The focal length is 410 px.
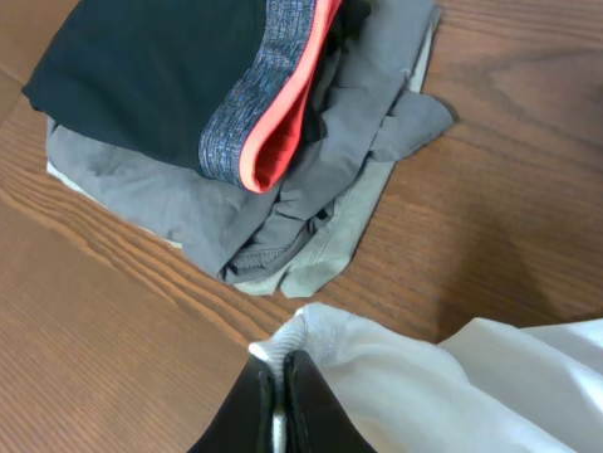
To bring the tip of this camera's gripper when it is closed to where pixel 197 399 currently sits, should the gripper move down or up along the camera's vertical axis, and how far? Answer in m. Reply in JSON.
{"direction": "down", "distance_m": 0.092}

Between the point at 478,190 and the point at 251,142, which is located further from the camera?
the point at 478,190

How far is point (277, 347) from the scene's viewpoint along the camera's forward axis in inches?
3.59

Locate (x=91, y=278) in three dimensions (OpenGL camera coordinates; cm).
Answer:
(-19.3, -4.8, -36.4)

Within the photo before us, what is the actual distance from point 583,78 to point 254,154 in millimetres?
231

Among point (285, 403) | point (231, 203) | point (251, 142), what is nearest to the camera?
point (285, 403)

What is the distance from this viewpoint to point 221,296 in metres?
0.314

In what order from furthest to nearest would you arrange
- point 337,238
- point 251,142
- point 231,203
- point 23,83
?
point 23,83 → point 337,238 → point 231,203 → point 251,142

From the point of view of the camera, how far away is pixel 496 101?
297mm

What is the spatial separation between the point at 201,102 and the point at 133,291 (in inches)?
7.00

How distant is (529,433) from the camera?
204mm

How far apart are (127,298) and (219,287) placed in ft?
0.294

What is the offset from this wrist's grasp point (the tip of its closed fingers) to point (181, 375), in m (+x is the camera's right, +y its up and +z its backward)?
(-0.085, -0.078, -0.208)

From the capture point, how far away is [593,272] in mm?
242

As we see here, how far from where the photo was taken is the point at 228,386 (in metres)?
0.288

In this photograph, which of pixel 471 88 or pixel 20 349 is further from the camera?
pixel 20 349

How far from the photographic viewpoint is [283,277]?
28.7 cm

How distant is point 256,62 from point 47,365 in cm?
31.3

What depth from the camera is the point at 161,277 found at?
1.110 feet

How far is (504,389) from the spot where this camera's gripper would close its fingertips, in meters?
0.181

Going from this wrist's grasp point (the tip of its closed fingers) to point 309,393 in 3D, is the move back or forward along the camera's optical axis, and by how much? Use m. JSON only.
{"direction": "back", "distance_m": 0.024}

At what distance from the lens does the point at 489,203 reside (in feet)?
0.900

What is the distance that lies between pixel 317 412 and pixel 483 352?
8.00 inches

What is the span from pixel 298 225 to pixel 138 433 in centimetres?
19.8

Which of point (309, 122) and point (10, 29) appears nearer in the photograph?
point (309, 122)

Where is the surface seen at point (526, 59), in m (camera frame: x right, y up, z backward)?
(0.163, 0.121, -0.301)

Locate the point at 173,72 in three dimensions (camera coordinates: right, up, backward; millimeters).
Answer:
(-89, 107, -280)
